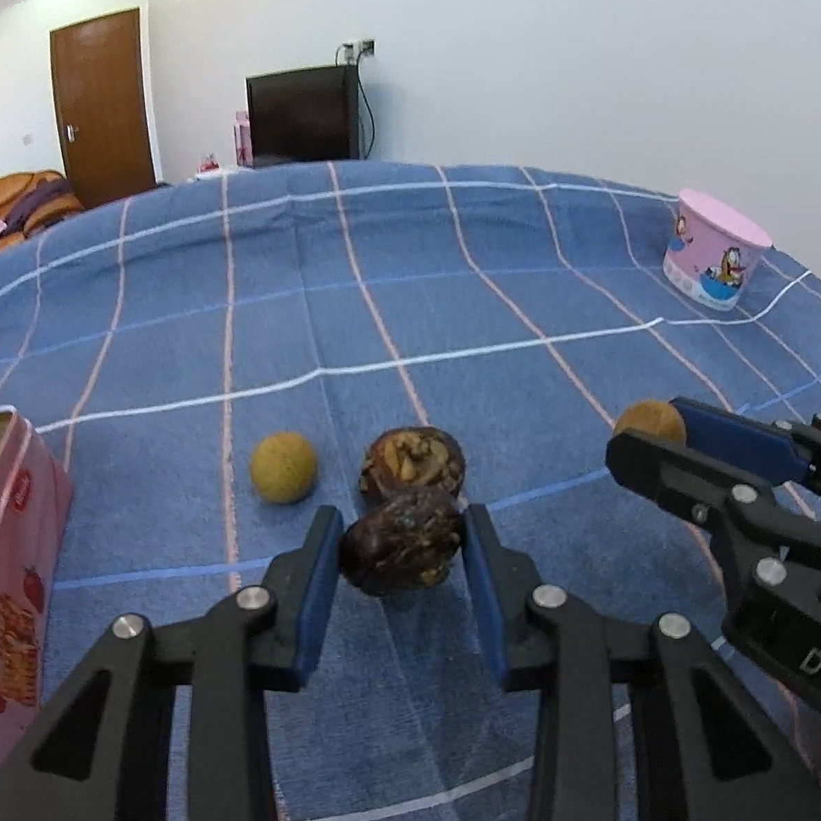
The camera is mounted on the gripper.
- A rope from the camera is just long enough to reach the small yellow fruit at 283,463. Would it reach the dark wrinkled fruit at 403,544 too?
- yes
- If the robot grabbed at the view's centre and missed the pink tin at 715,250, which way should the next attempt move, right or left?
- right
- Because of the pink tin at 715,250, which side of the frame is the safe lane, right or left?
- left
